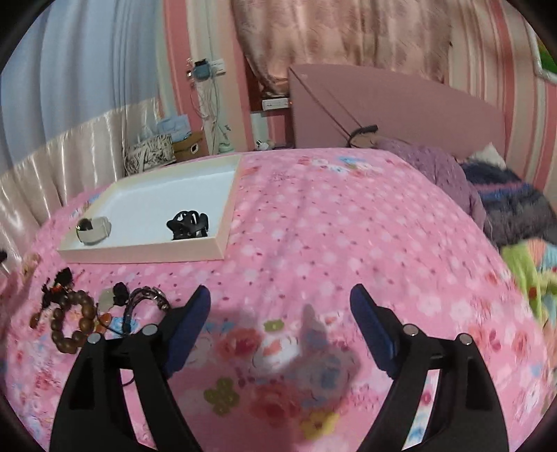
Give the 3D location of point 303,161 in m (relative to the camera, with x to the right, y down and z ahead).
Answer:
(0.048, -0.129, 0.397)

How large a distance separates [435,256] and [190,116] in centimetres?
133.3

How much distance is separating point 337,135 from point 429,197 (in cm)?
90.6

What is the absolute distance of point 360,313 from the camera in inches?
3.70

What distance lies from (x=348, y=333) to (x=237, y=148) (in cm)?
125.0

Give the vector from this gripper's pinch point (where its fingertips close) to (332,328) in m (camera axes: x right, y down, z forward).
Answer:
(0.042, 0.044, 0.025)

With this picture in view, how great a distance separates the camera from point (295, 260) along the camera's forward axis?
21.6 centimetres

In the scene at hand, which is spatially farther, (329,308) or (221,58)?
(221,58)

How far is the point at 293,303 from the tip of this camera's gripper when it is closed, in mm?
59

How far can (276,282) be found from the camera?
198 millimetres

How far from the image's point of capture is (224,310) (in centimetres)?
17.8

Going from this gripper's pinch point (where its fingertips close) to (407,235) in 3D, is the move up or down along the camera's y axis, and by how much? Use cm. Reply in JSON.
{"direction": "up", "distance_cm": 2.7}

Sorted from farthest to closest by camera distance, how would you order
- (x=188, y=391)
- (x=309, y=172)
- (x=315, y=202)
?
(x=309, y=172), (x=315, y=202), (x=188, y=391)

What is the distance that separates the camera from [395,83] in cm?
91.4

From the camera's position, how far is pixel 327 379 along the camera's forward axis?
0.12 meters

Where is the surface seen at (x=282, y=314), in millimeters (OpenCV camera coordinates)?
(3, 73, 171)

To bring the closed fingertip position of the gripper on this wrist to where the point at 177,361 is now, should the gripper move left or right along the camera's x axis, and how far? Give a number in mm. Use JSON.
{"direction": "left", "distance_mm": 40}

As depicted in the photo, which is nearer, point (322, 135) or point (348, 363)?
point (348, 363)

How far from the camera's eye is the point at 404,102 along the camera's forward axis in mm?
954

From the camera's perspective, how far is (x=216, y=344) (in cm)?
15.2

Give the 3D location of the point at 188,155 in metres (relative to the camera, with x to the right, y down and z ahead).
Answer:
(-0.471, -0.382, 1.003)

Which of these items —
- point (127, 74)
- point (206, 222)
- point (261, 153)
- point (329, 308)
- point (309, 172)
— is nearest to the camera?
point (329, 308)

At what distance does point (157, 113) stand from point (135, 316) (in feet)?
4.32

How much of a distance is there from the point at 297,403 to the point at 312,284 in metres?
0.11

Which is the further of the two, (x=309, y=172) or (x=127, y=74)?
(x=127, y=74)

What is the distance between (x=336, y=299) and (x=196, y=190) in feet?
1.01

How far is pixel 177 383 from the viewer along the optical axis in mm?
122
